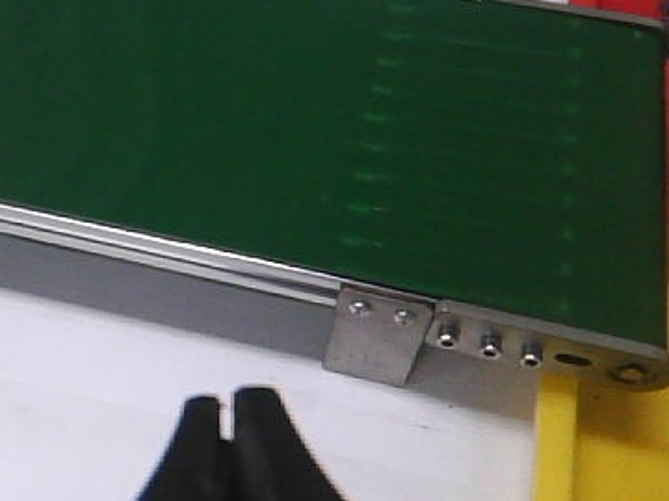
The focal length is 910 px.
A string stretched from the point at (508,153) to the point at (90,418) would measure 19 cm.
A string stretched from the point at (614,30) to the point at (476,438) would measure 18 cm.
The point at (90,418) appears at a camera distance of 36 cm.
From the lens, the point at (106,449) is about 35 cm away.
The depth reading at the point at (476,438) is 37 cm.
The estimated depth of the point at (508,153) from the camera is 36 cm.
